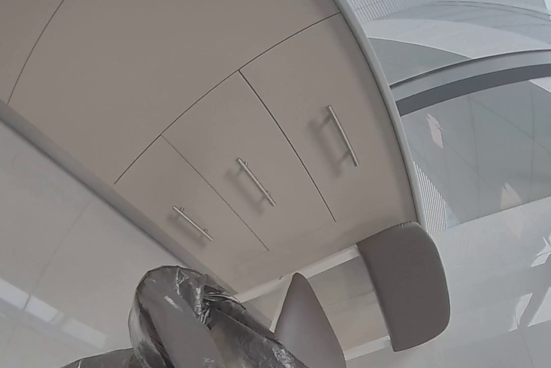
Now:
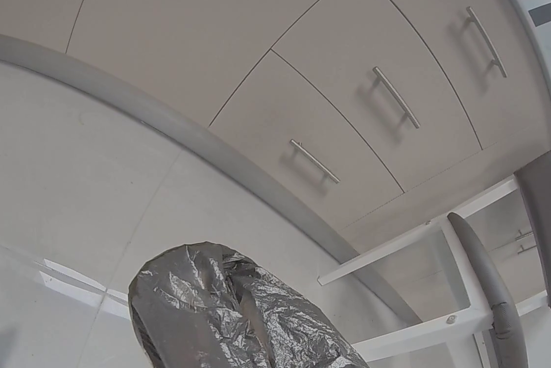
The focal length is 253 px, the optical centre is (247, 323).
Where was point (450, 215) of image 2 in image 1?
[296, 275]
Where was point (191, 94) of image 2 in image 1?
[100, 160]
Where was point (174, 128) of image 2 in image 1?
[89, 179]
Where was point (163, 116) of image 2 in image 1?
[80, 168]
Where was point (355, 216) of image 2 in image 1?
[230, 264]
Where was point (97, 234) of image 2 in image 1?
[15, 274]
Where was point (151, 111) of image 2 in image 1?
[71, 163]
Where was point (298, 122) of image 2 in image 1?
[180, 192]
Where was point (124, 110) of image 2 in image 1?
[50, 156]
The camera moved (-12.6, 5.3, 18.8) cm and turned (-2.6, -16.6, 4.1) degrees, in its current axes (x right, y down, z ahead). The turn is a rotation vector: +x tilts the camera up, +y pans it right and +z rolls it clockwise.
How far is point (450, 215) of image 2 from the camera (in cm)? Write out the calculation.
Same point in image 1: (296, 275)
Lens distortion: too large to triangulate
Estimated depth ≈ 42.3 cm
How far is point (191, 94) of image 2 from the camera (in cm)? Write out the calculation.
Same point in image 1: (100, 160)
Lens distortion: too large to triangulate
Estimated depth ≈ 40.8 cm
